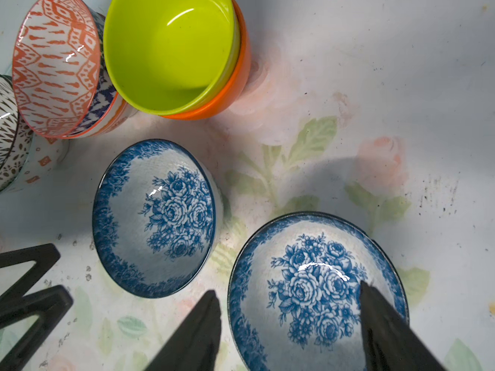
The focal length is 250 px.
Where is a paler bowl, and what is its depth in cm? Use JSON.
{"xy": [306, 259], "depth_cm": 21.4}
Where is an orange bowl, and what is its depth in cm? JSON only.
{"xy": [232, 90], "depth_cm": 20.1}
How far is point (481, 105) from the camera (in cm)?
20.7
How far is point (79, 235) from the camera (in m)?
0.290
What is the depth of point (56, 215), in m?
0.300
